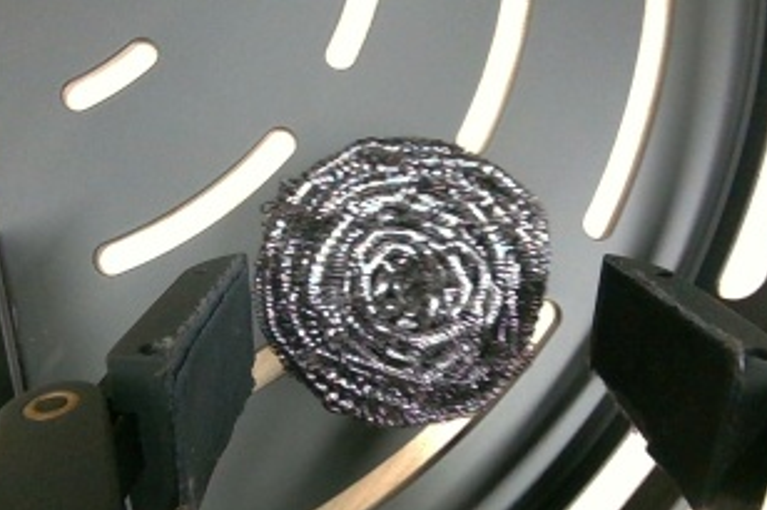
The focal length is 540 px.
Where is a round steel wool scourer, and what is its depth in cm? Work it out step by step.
Location: (404, 262)
Edge pixels: (403, 140), (403, 424)
Apparent size = 424 - 140 = 284 px
Real size ~ 5.3 cm
Depth = focal length * real size / apparent size = 540 * 5.3 / 284 = 10.1 cm
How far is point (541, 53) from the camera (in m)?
0.147
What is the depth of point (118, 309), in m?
0.132
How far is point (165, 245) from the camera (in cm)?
13.4
